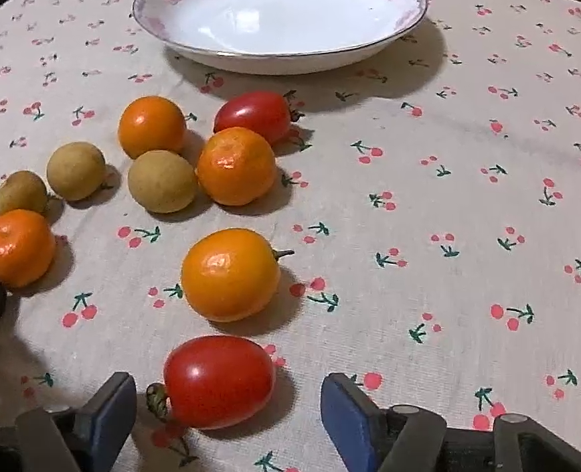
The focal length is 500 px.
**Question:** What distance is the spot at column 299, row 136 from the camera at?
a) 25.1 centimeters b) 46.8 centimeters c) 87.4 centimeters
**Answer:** a

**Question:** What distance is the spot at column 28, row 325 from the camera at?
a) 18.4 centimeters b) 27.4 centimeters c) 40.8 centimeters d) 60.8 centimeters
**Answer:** a

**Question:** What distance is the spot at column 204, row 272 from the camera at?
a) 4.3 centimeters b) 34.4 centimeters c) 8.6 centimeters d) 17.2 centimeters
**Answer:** d

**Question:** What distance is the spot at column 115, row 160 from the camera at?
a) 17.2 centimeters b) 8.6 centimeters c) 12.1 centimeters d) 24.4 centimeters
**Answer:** d

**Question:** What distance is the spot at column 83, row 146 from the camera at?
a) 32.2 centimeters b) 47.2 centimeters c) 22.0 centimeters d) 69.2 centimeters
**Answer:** c

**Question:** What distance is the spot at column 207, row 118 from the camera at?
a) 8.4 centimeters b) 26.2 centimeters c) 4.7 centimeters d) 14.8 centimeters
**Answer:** b

